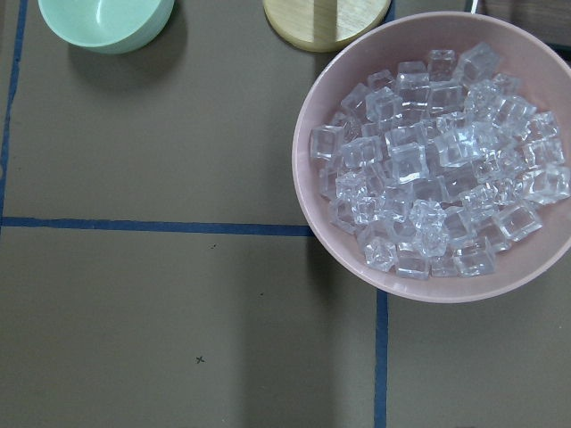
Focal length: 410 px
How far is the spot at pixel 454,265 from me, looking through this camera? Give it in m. 0.311 metres
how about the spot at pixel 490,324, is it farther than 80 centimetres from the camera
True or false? False
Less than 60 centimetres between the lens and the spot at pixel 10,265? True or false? True
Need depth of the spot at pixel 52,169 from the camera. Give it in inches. 17.2 inches
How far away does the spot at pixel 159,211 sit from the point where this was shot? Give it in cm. 41.2 centimetres
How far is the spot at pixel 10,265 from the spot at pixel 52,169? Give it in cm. 10.9 centimetres
